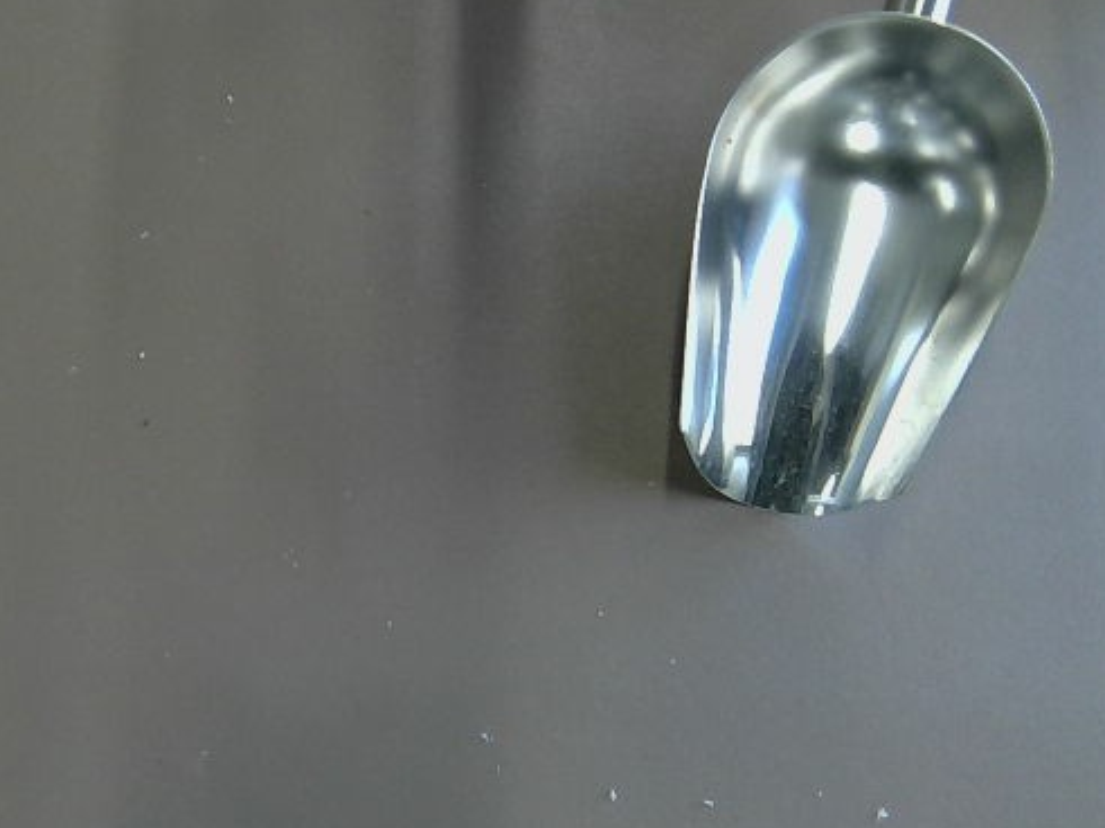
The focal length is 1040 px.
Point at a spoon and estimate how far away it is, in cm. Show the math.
Pixel: (876, 176)
Edges: (727, 493), (949, 26)
Size in pixels = √((949 - 727)² + (493 - 26)²) = 517 px
Actual size ≈ 15.1 cm
Depth = focal length · actual size / size in pixels = 1040 · 15.1 / 517 = 30.4 cm
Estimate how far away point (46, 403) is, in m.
0.355
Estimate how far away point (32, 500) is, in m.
0.350
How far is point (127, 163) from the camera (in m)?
0.366
